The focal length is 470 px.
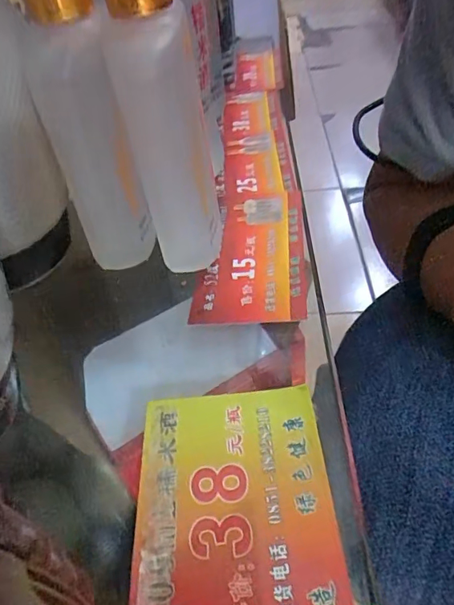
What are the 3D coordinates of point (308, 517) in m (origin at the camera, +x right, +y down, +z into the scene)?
(0.024, 0.064, 0.139)

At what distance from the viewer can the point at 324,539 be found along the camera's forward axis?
134mm

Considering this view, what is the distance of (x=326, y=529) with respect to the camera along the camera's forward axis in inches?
5.37

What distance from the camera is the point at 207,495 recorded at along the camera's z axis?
0.15m

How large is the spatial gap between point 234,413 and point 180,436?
21mm

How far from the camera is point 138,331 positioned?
0.27m

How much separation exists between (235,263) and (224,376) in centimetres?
7.5

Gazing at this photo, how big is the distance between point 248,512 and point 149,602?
3.6 centimetres

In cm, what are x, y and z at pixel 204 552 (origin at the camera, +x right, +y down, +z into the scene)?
(-0.7, 7.2, 13.6)

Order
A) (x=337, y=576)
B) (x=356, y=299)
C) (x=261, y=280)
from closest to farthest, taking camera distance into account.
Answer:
1. (x=337, y=576)
2. (x=261, y=280)
3. (x=356, y=299)

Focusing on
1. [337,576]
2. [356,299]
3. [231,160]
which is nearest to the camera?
[337,576]

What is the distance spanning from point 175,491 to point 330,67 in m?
2.11

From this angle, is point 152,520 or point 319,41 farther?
point 319,41

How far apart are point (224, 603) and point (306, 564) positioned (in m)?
0.02

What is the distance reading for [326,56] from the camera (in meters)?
2.00

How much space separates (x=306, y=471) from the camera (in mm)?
149

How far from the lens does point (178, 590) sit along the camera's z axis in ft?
0.42

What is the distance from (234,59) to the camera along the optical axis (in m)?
0.40

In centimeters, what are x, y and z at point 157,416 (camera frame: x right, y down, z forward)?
(-2.5, 4.1, 16.9)

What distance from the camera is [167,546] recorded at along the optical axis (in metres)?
0.14

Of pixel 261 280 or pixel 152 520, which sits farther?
pixel 261 280

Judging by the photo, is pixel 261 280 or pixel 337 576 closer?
pixel 337 576

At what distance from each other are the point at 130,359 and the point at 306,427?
135 mm
